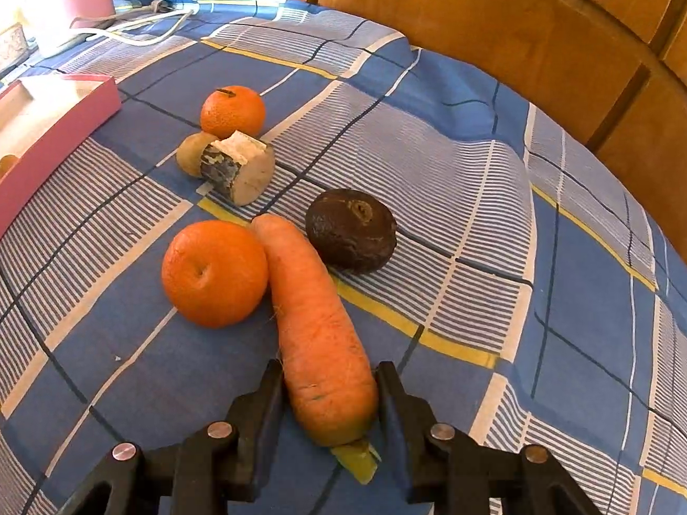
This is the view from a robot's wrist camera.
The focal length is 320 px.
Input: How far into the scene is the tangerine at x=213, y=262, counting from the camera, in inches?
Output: 4.2 inches
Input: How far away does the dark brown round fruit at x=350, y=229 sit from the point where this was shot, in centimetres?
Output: 13.6 centimetres
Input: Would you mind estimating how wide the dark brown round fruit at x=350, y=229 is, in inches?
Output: 1.5 inches
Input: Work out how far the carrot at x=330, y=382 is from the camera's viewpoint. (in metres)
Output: 0.101 metres
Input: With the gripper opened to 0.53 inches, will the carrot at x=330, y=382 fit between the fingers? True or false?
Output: false
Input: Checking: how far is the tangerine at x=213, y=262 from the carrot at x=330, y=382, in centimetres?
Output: 5.6 centimetres
